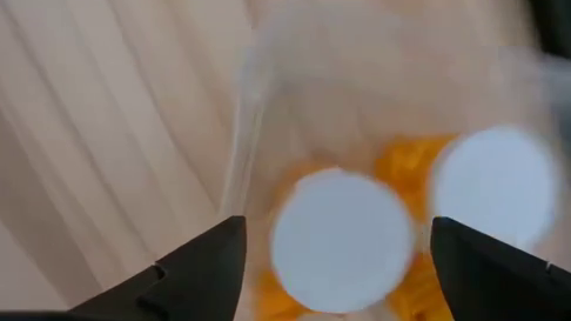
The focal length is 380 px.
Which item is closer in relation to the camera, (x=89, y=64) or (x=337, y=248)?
(x=337, y=248)

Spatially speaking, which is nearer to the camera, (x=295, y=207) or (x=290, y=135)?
(x=295, y=207)

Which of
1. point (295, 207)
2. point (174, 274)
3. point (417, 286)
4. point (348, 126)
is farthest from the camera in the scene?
point (348, 126)

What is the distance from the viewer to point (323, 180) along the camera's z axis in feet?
0.40

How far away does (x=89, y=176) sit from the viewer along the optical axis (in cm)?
17.9

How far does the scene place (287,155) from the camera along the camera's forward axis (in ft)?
0.61

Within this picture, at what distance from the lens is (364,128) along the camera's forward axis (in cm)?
18.9

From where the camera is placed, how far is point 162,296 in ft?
0.20

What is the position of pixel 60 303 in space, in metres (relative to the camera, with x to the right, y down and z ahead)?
(-0.106, 0.068, 0.184)

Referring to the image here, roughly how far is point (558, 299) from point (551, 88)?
0.18 meters

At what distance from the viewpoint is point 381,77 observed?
0.614 feet

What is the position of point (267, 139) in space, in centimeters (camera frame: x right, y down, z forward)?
(-0.8, -1.0, 18.5)

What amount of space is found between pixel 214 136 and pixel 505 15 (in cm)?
16.2

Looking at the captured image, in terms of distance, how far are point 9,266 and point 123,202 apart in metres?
0.06

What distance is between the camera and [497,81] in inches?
7.62

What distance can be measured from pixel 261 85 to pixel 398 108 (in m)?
0.07

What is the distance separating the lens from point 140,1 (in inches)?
6.83

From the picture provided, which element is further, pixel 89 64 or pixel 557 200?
pixel 557 200

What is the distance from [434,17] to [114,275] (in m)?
0.20

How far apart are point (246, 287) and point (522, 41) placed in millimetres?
192

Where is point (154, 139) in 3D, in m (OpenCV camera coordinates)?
(-0.061, -0.010, 0.180)

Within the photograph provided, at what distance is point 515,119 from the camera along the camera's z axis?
0.20 meters

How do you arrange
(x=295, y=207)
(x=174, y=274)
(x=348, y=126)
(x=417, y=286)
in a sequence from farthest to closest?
(x=348, y=126) → (x=417, y=286) → (x=295, y=207) → (x=174, y=274)
